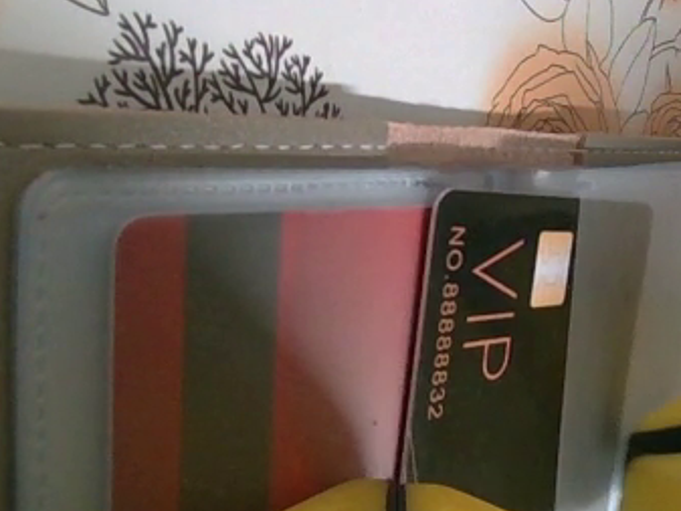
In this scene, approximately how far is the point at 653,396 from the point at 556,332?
40 millimetres

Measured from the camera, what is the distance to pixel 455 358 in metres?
0.101

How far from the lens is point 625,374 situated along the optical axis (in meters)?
0.133

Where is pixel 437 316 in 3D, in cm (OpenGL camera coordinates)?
(1.2, -0.7, -9.7)

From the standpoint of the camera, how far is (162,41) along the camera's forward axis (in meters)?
0.081

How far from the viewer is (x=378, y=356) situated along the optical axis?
0.093 meters

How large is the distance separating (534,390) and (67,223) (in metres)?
0.073

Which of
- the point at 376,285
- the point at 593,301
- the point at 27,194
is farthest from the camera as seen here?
the point at 593,301

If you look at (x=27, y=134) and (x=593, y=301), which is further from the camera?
(x=593, y=301)

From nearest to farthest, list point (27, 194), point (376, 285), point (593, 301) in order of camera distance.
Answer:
point (27, 194)
point (376, 285)
point (593, 301)

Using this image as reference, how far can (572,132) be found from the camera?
0.129 metres

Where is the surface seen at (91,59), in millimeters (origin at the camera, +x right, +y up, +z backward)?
(-24, 19, -77)

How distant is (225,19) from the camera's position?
8.5 cm

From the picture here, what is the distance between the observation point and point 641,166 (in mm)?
134

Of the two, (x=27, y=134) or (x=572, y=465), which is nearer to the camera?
(x=27, y=134)

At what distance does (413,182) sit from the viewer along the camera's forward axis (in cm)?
9.4

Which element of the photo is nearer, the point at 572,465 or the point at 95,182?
the point at 95,182

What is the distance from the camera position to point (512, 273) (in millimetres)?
106

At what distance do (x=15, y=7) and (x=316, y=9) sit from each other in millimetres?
35

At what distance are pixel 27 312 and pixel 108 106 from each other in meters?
0.023

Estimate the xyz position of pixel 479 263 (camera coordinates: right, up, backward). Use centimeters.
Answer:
(1.8, -0.1, -10.1)
